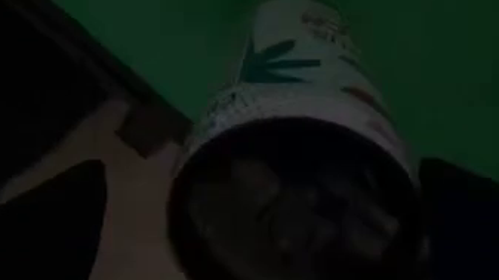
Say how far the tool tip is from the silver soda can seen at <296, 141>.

That's about 1.2 cm.

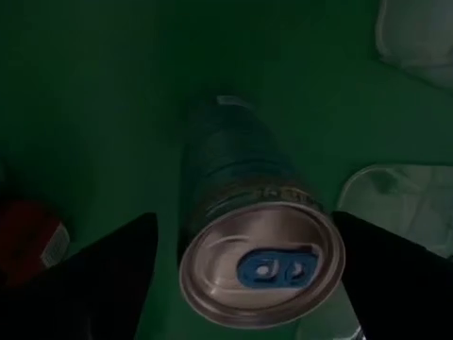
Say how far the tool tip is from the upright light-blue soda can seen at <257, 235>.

That's about 2.2 cm.

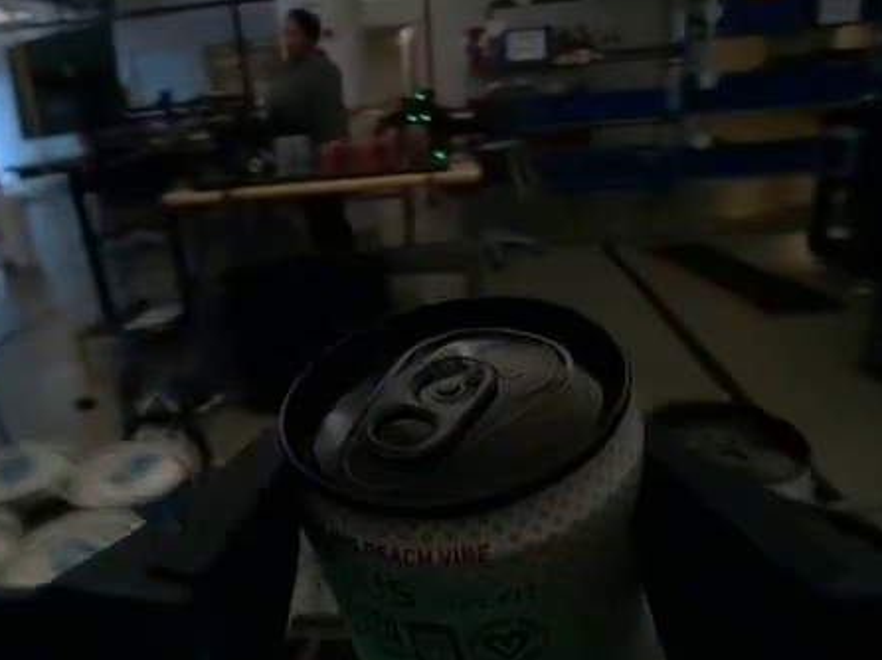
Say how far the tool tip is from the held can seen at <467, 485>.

That's about 2.7 cm.

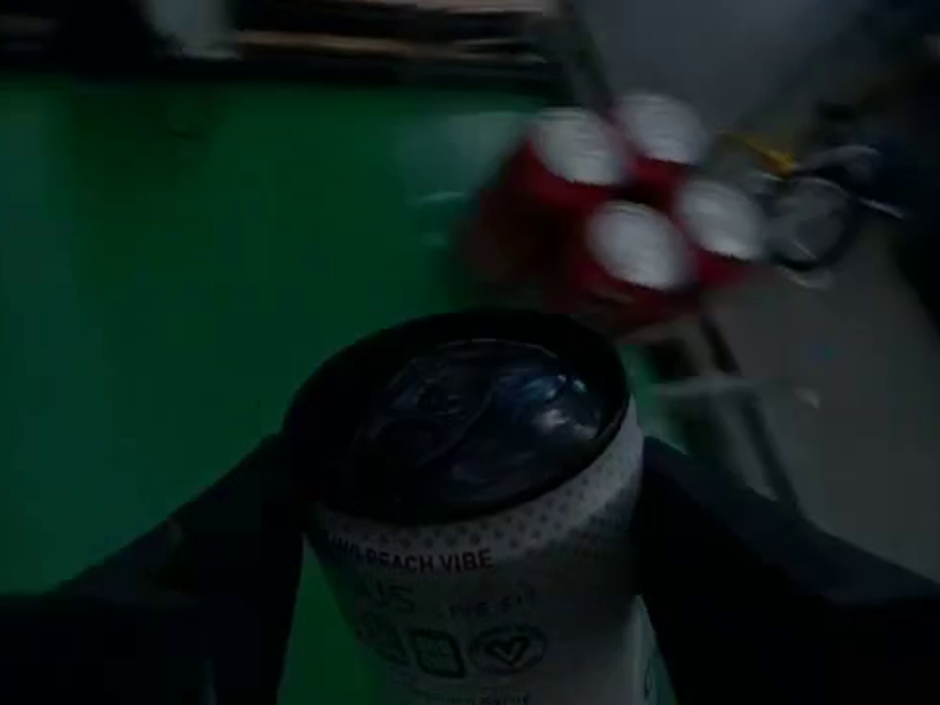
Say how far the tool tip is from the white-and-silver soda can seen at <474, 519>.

That's about 2.9 cm.

